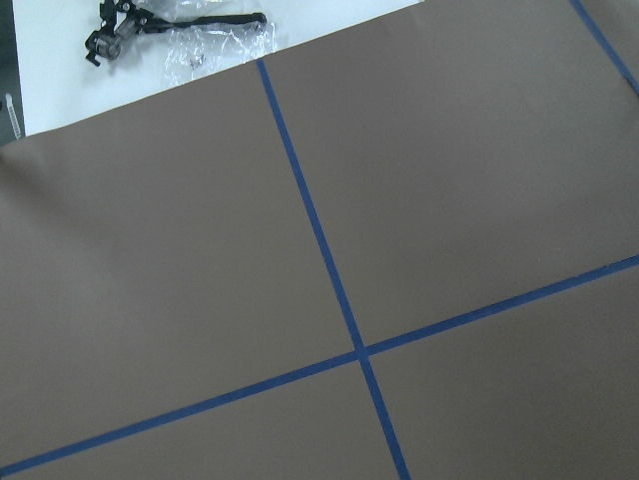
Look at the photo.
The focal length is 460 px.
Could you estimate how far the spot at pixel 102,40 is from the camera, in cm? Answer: 69.7 centimeters
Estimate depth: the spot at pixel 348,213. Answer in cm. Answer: 52.2 centimeters
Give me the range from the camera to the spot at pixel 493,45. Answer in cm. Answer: 56.6 centimeters
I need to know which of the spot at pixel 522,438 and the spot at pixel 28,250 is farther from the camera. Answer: the spot at pixel 28,250
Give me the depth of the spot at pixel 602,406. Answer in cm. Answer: 43.5 centimeters
